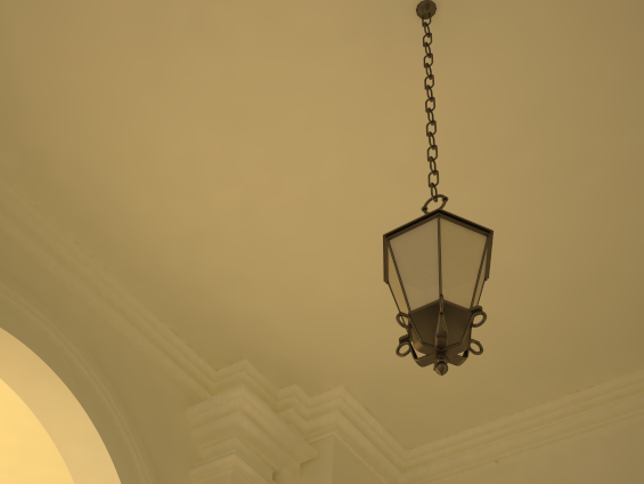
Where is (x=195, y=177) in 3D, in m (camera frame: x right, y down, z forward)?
(-0.80, -0.40, 6.48)

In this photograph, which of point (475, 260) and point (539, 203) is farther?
point (539, 203)

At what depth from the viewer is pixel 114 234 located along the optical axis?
6.81 m

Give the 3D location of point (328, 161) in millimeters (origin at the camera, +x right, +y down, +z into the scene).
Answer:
(36, -476, 6373)

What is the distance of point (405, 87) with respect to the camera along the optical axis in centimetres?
603

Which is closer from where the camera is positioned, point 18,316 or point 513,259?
point 18,316

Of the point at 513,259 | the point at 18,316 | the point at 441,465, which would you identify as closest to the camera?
the point at 18,316

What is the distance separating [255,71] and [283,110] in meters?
0.29

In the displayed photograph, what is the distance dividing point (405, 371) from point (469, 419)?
2.56 feet

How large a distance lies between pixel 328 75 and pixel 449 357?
2536 mm

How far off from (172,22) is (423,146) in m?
1.64

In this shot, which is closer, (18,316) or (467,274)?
(467,274)

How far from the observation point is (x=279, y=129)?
623cm

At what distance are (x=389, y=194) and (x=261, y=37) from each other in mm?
1315

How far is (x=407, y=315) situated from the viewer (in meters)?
3.94

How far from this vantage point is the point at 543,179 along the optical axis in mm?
6427

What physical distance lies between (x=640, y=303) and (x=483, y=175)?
1.59 meters

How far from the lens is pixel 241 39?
5842mm

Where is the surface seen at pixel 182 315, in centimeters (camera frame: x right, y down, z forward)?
(-101, 52, 731)

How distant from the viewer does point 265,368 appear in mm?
7663

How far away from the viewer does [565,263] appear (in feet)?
22.5

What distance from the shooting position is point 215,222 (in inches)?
264

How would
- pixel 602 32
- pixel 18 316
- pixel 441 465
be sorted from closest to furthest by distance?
pixel 602 32
pixel 18 316
pixel 441 465
